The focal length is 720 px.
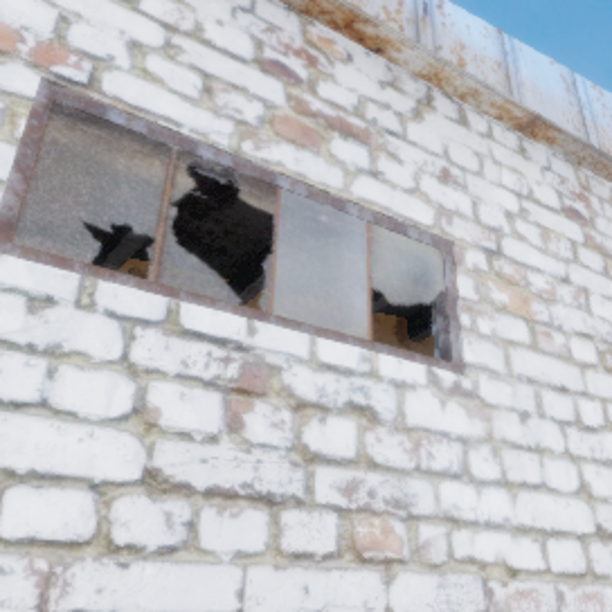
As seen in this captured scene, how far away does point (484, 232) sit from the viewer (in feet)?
18.1

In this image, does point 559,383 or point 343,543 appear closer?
point 343,543

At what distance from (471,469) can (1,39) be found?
358 cm

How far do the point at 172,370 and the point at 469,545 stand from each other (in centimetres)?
200

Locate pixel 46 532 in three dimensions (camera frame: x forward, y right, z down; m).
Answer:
(3.21, -0.99, 0.87)

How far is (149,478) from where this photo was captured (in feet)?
11.4

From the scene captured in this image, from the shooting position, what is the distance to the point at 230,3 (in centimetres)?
493

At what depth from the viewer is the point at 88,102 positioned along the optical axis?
4070mm

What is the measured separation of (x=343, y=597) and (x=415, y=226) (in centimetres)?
247

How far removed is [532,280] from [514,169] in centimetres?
111

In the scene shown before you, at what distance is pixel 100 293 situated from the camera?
368 centimetres

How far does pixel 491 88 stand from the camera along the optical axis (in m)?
5.90

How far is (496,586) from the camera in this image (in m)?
4.28

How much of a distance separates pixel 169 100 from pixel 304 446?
7.03ft

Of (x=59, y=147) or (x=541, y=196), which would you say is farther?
(x=59, y=147)

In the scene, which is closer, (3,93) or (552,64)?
(3,93)

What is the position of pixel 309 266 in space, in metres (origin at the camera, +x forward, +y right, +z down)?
(9.56, 0.10, -0.55)

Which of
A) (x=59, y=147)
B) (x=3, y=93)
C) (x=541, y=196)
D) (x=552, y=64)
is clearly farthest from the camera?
(x=59, y=147)

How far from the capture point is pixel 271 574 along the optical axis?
3613mm

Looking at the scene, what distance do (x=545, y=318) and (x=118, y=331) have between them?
3.33 metres

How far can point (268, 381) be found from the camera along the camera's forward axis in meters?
3.99

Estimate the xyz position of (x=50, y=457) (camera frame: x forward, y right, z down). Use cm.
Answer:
(331, -102, 60)

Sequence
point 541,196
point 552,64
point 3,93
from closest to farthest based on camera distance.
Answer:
point 3,93, point 541,196, point 552,64
